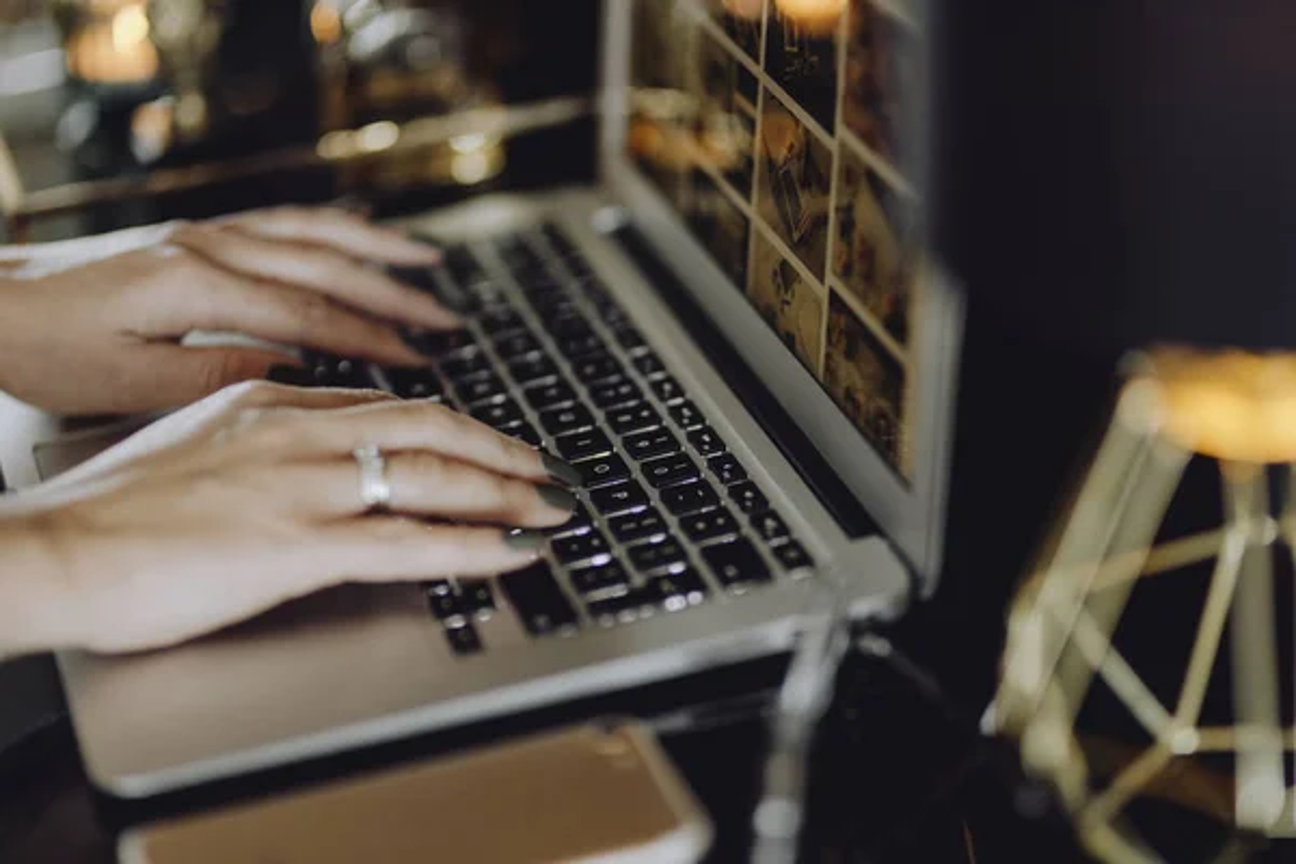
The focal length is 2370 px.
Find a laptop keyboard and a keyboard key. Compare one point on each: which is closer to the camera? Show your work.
Laptop keyboard: pixel (595, 424), depth: about 116.9 cm
Keyboard key: pixel (538, 599), depth: about 105.2 cm
Compare the depths: 105.2 < 116.9
Answer: keyboard key
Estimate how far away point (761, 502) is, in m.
1.105
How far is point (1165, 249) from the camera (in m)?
0.858
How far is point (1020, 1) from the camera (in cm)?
85.5
